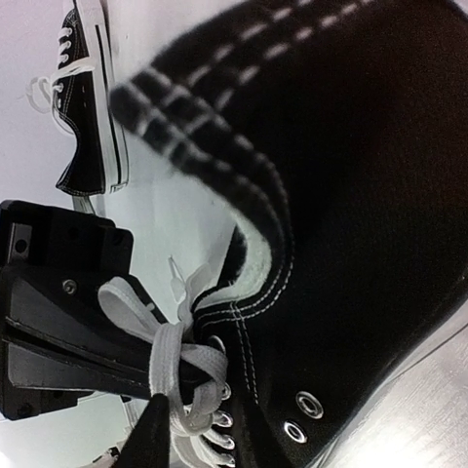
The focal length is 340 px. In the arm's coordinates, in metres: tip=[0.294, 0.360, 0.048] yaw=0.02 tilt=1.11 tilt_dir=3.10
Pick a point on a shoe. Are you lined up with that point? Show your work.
Shoe: pixel (74, 92)
Where the gripper would land, going straight down: (239, 390)
Gap right in the image ≈ -0.293 m
Gap up in the image ≈ 0.098 m
Image right, in the arm's axes = (cos(yaw), sin(yaw)) = (cos(0.02), sin(0.02)) = (1.000, 0.020)
Image up, in the arm's axes = (-sin(yaw), cos(yaw)) = (-0.020, 1.000)
Move = gap right × image right + gap up × image up = -0.293 × (1.000, 0.020) + 0.098 × (-0.020, 1.000) = (-0.295, 0.092) m
Target = tip + move = (0.294, 0.360) + (-0.295, 0.092) = (-0.001, 0.452) m
Distance to move = √((-0.295)² + 0.092²) = 0.309 m
Lined up (within 0.02 m)? 0.309 ≥ 0.02, so no
